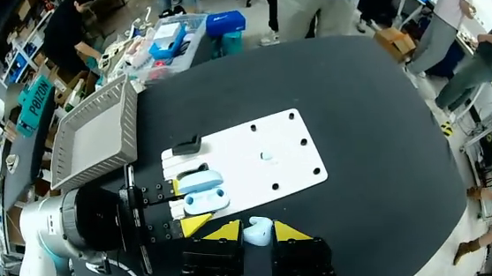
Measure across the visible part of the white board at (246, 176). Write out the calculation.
Actual size ≈ 15.8 cm
Endpoints: (229, 127), (256, 205)
Size in pixels = √((256 − 229)² + (205 − 127)²) = 83 px
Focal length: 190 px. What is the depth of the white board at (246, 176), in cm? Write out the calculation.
Depth = focal length × actual size / size in pixels = 190 × 15.8 / 83 = 36.2 cm
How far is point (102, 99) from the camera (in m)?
0.388
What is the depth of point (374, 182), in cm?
32.2
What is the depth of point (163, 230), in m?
0.170
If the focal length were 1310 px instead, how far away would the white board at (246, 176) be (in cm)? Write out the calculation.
Depth = focal length × actual size / size in pixels = 1310 × 15.8 / 83 = 249.4 cm
